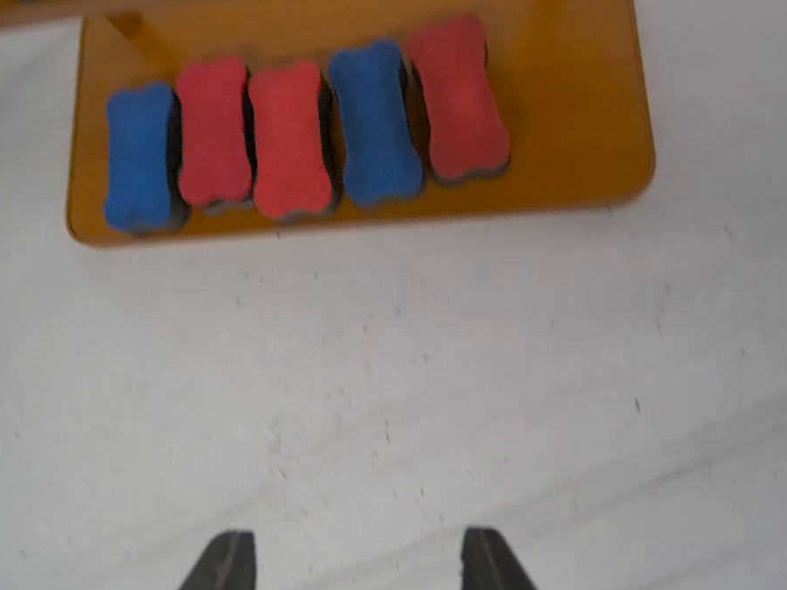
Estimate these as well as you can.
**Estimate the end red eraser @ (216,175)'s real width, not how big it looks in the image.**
0.033 m

